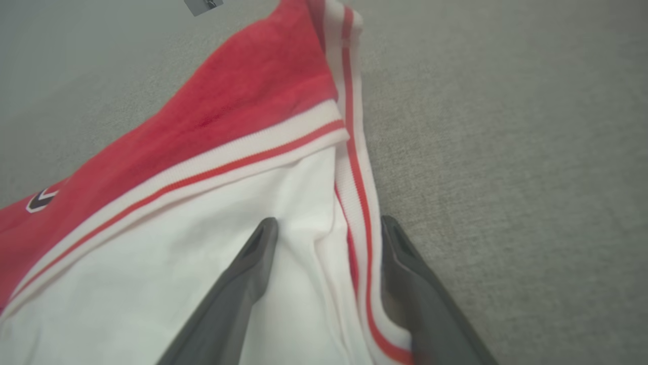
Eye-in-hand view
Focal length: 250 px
Operator: Does the gap between the lens and pixel [561, 14] exceed 0.2 m?
Robot: no
Operator: How far back from the lens is pixel [543, 297] (m)?
Robot: 0.068 m
Operator: Tell me how much more distant pixel [534, 70] is than pixel [537, 262]. In m, please.
Robot: 0.030 m
Operator: what depth is pixel [534, 337] at
In m, please.
Robot: 0.065 m
Operator: Depth to pixel [531, 224], please. In m, please.
Robot: 0.077 m
Operator: Give me the depth of pixel [509, 201]. In m, please.
Robot: 0.082 m
